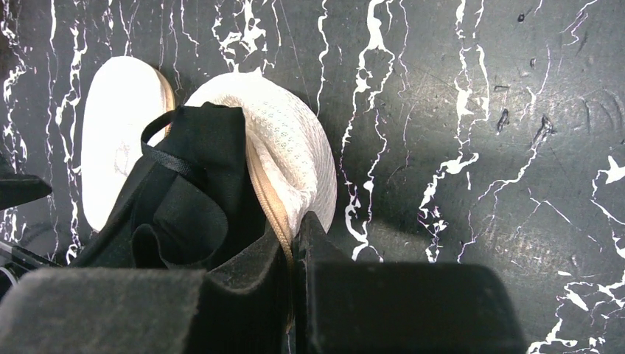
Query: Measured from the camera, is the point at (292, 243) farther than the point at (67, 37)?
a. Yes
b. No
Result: b
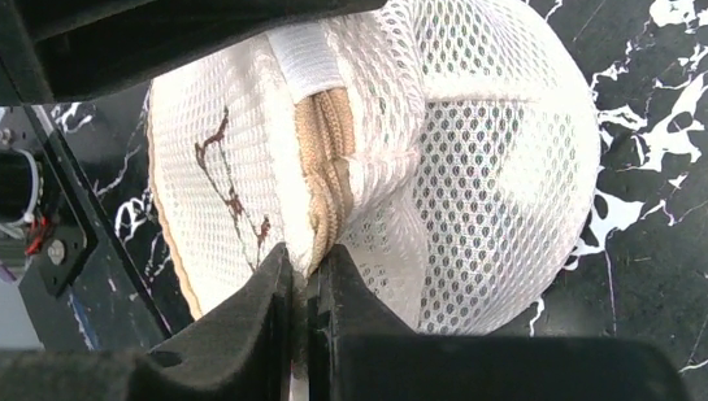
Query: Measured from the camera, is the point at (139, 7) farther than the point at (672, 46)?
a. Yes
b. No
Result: b
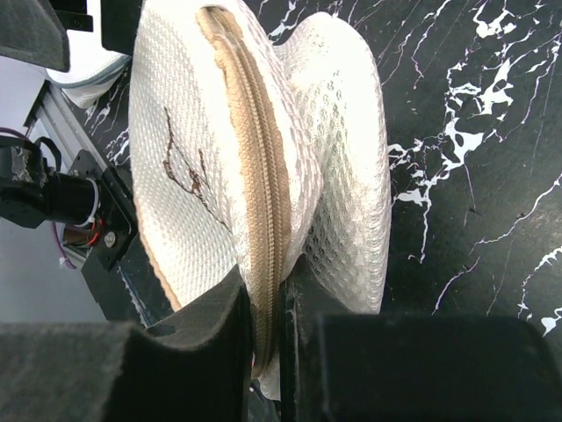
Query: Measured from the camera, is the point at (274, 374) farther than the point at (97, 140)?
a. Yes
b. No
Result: b
